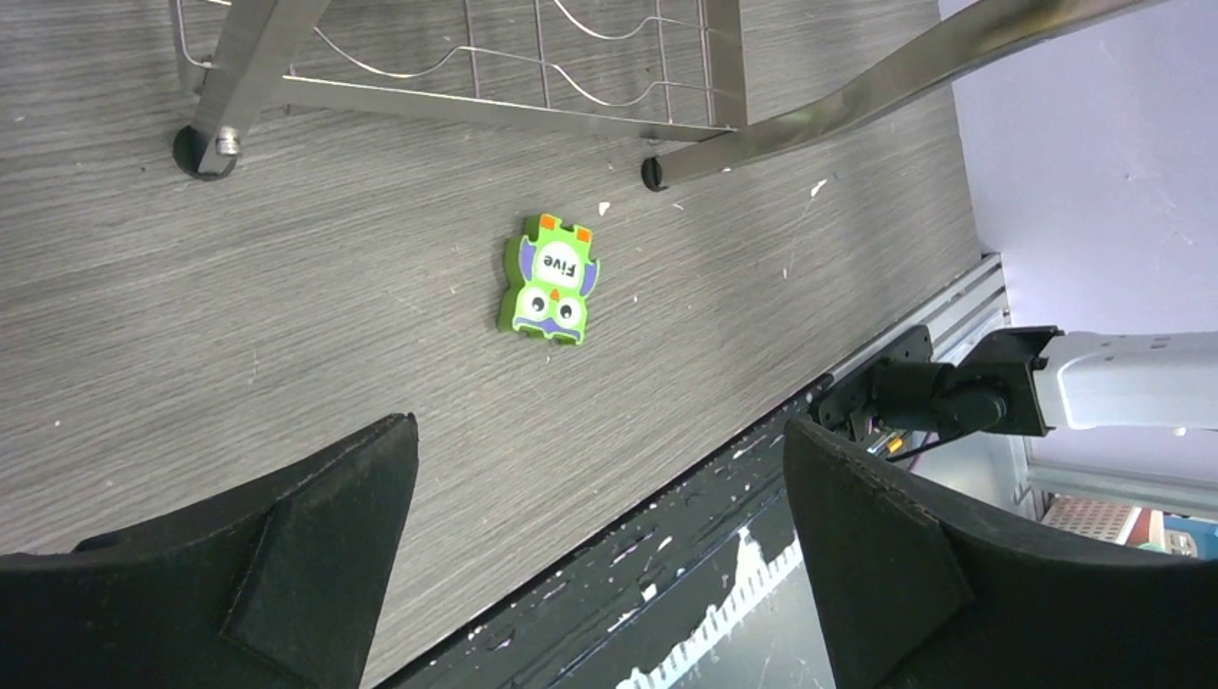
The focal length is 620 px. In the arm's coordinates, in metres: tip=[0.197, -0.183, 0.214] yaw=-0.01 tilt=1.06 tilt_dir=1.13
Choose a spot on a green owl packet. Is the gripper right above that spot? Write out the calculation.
Green owl packet: at (552, 269)
Going straight down, the gripper lands at: (363, 398)
Offset right in the picture ≈ 0.097 m
Offset up in the picture ≈ 0.071 m
Picture right, in the arm's axes = (cos(yaw), sin(yaw)) = (cos(-0.01), sin(-0.01)) = (1.000, -0.010)
Picture up, in the arm's axes = (-sin(yaw), cos(yaw)) = (0.010, 1.000)
Move = offset right × picture right + offset up × picture up = 0.097 × (1.000, -0.010) + 0.071 × (0.010, 1.000) = (0.098, 0.070) m
Target = tip + move = (0.197, -0.183) + (0.098, 0.070) = (0.295, -0.113) m
Distance to move = √(0.098² + 0.070²) = 0.120 m
Lined up (within 0.02 m)? 0.120 ≥ 0.02, so no
